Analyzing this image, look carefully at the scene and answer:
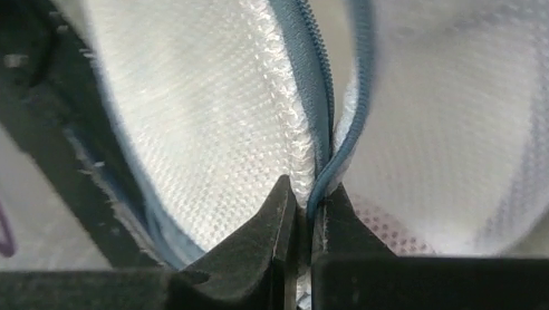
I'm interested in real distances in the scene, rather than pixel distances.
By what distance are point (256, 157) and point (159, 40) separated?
2.55 inches

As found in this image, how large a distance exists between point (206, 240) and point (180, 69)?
0.235 ft

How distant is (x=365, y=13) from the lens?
0.11m

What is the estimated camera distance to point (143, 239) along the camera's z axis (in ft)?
1.18

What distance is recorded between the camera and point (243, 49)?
7.31 inches

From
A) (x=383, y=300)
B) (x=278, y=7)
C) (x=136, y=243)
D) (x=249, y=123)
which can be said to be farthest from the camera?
(x=136, y=243)

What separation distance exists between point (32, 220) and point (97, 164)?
4.47 inches

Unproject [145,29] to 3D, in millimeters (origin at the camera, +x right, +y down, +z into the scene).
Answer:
(-53, -52, 206)

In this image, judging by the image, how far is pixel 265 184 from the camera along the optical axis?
0.623 ft

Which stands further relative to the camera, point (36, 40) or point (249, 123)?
point (36, 40)

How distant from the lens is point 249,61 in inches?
7.33

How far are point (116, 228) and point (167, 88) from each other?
0.635 ft

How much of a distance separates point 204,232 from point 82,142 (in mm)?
206

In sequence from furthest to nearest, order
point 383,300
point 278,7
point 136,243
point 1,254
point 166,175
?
point 1,254, point 136,243, point 166,175, point 278,7, point 383,300

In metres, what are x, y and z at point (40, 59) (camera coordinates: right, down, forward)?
(-0.169, -0.070, 0.370)

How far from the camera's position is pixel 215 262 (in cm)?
8.4

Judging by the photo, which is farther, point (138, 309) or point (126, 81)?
point (126, 81)

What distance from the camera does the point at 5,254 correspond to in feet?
1.58

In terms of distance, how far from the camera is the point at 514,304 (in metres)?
0.03

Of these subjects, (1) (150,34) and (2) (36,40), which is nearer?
(1) (150,34)

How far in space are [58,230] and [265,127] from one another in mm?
297

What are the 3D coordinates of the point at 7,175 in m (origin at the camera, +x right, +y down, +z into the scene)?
(-0.227, 0.017, 0.445)

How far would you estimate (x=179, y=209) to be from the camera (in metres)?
0.21
